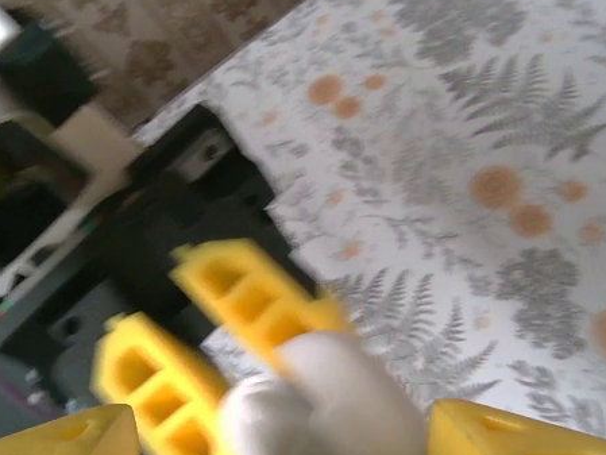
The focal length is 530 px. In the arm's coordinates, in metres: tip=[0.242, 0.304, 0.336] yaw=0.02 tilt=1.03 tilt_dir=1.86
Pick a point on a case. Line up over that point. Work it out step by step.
Case: at (361, 394)
Where the gripper would land: (308, 436)
Gap right in the image ≈ 0.011 m
Gap up in the image ≈ 0.007 m
Image right, in the arm's axes = (cos(yaw), sin(yaw)) = (cos(0.02), sin(0.02)) = (1.000, 0.020)
Image up, in the arm's axes = (-sin(yaw), cos(yaw)) = (-0.020, 1.000)
Move = gap right * image right + gap up * image up = 0.011 * (1.000, 0.020) + 0.007 * (-0.020, 1.000) = (0.011, 0.007) m
Target = tip + move = (0.242, 0.304) + (0.011, 0.007) = (0.253, 0.311) m
Length of the move = sqrt(0.011^2 + 0.007^2) = 0.013 m
Lined up before the move (within 0.02 m)? 0.013 < 0.02, so yes
